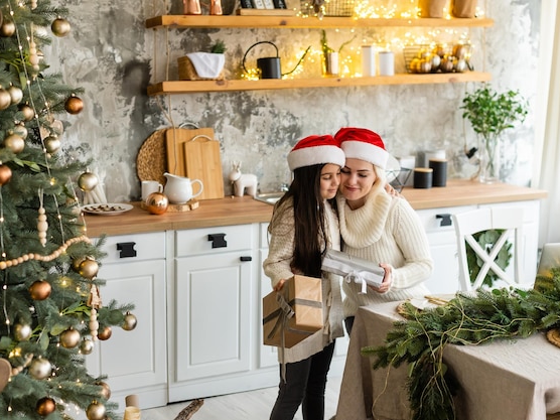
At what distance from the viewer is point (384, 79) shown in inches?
182

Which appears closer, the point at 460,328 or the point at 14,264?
the point at 14,264

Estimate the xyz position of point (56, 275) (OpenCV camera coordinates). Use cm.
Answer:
(-60, 18, 234)

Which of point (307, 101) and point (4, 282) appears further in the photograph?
point (307, 101)

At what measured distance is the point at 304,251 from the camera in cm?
307

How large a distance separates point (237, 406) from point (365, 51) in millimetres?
1987

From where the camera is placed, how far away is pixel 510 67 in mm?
5238

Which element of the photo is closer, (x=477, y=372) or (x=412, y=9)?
(x=477, y=372)

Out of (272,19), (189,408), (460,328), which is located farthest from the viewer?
(272,19)

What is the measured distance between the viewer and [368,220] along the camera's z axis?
314cm

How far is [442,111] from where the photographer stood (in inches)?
200

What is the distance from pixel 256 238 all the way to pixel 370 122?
3.97 ft

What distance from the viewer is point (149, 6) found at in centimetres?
425

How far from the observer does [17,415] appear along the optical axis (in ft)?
7.36

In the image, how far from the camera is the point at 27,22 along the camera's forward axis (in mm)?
2275

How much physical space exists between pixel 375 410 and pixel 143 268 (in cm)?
141

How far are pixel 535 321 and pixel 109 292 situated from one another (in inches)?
75.0

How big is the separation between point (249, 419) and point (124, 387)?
1.92ft

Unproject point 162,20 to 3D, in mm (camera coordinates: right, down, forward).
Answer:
(-551, -889, 4066)

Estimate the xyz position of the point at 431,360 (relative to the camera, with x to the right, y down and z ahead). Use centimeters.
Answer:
(45, 44, 256)

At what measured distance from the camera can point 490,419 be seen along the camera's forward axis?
8.00ft

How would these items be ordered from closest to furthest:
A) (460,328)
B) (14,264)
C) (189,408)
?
(14,264) → (460,328) → (189,408)

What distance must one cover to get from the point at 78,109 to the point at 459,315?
1304mm
